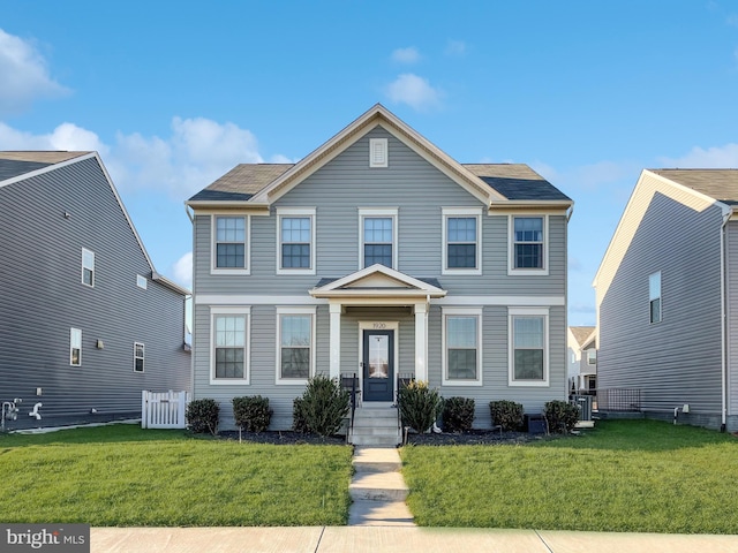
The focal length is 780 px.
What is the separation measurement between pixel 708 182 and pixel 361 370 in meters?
10.7

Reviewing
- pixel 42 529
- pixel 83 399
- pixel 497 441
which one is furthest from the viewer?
pixel 83 399

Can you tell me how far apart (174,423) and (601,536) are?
12.7m

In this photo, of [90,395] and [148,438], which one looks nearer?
[148,438]

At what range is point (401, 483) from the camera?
12.0 metres

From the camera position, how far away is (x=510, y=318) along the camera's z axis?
1934 cm

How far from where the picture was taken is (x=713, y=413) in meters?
19.0

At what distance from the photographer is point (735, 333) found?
721 inches

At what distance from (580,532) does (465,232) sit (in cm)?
1086

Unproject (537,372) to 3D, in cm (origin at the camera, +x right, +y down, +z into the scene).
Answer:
(415, 236, 1927)

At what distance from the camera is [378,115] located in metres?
19.5

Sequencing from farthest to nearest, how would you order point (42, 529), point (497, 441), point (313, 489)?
1. point (497, 441)
2. point (313, 489)
3. point (42, 529)

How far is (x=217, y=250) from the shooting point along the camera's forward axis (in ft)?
64.1

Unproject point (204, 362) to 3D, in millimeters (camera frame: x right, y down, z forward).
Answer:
(-4049, 2117, 19344)

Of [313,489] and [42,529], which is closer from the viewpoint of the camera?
[42,529]

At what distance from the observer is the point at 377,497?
11.4 metres

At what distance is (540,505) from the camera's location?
34.2ft

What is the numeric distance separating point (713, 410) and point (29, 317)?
1722 centimetres

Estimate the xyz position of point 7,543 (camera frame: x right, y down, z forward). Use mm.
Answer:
(-4102, 3029, 8906)

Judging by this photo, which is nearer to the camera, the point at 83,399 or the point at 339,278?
the point at 339,278

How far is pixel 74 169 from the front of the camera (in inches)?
889

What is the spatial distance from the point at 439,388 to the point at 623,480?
7860mm

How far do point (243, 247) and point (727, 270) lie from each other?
11.6 m
